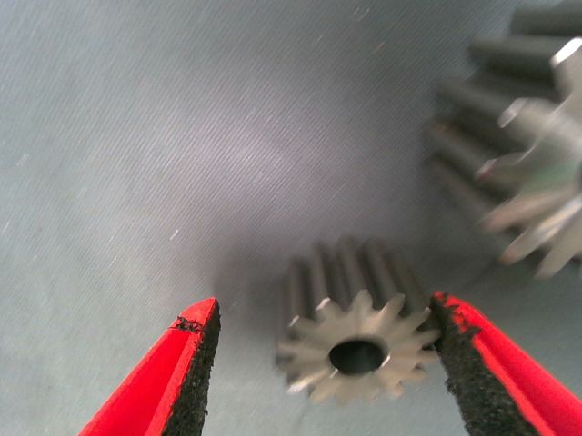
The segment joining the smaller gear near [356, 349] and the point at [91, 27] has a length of four inches.
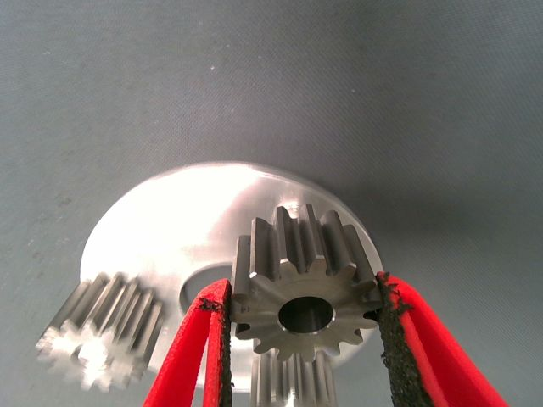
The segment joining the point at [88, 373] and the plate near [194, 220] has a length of three inches.
